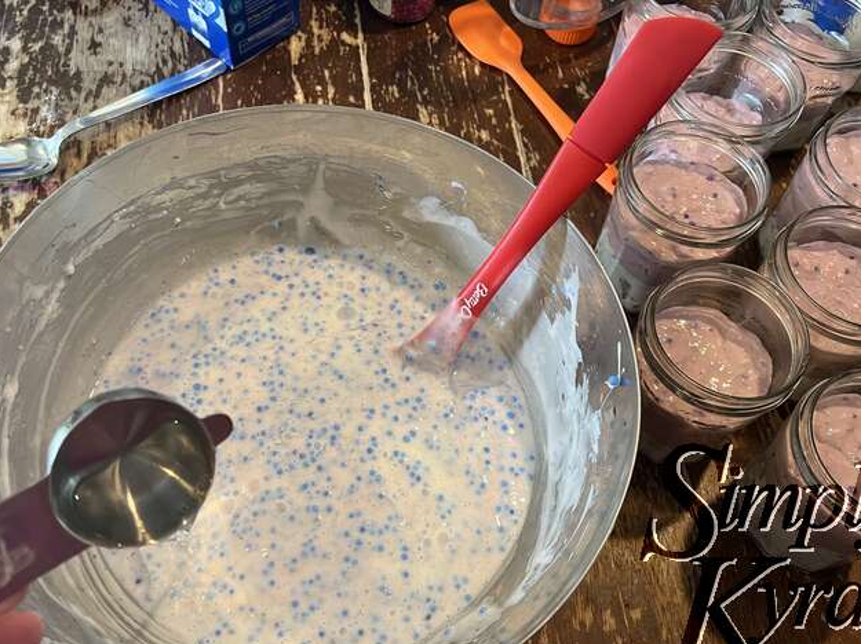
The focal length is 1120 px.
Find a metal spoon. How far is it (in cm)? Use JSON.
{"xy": [50, 147], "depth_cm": 61.5}
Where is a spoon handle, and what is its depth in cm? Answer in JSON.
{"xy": [145, 97], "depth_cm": 63.7}
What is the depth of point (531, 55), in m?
0.688
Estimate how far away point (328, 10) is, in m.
0.693
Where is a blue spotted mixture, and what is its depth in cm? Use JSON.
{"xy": [327, 461], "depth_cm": 54.4}
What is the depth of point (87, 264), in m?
0.566
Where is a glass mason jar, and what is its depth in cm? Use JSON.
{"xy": [728, 348], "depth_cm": 55.3}
